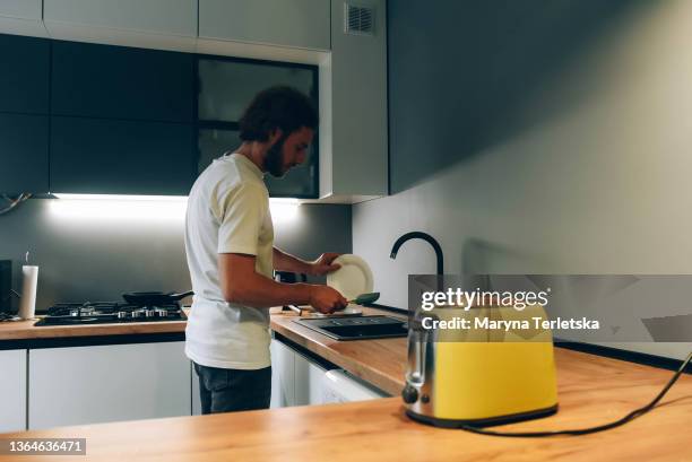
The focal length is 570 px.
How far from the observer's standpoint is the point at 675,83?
125 cm

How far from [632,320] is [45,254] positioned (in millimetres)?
2437

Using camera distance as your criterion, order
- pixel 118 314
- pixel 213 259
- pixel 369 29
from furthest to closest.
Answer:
pixel 369 29, pixel 118 314, pixel 213 259

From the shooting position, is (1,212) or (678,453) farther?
(1,212)

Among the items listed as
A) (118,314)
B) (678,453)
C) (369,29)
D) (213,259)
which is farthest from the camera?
(369,29)

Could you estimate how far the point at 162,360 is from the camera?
2207mm

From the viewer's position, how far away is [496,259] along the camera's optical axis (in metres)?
1.87

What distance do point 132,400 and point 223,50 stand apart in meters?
1.59

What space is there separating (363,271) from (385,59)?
1141 millimetres

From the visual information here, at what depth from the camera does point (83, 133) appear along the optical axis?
2.46m

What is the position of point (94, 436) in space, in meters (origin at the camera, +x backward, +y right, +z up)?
(-0.76, -0.34, -0.27)

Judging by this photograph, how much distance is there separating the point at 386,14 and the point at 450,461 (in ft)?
8.30

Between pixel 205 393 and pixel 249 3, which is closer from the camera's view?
pixel 205 393

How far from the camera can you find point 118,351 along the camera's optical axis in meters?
2.15

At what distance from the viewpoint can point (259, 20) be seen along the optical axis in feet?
8.49

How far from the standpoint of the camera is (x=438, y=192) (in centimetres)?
227

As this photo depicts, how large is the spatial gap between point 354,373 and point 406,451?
67 centimetres

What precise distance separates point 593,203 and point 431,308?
80 cm

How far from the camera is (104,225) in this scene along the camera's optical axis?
8.91ft

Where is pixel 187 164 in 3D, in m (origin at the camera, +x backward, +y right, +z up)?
(-2.61, -0.73, 0.31)

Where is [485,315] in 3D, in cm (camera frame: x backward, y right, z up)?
(-85, 21, -13)

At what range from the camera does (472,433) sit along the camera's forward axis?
0.79m

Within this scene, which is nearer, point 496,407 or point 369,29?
point 496,407
